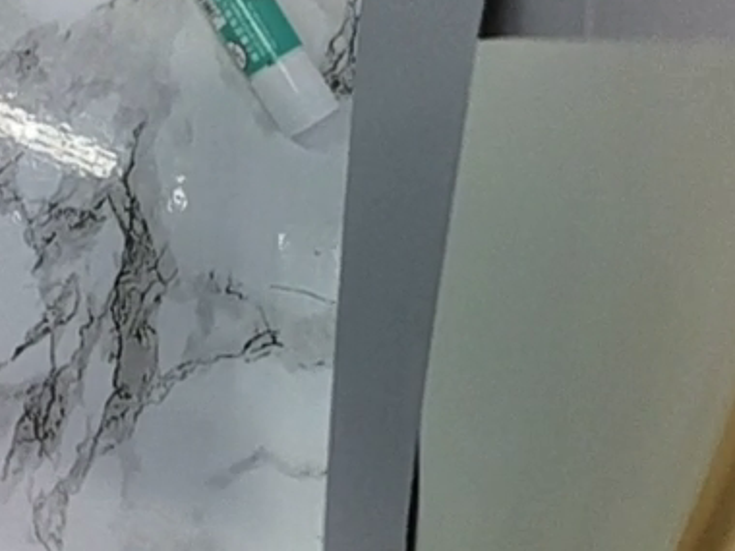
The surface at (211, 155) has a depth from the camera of 202 millimeters.
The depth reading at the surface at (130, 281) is 201 millimeters.
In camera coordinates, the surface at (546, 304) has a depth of 66 millimeters.
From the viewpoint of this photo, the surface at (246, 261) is 212 millimeters away.
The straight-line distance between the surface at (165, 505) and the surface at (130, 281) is 80 millimeters.
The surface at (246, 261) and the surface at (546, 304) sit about 156 millimeters from each other.
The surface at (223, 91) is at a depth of 200 millimeters.
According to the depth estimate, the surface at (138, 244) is 199 millimeters from the camera.
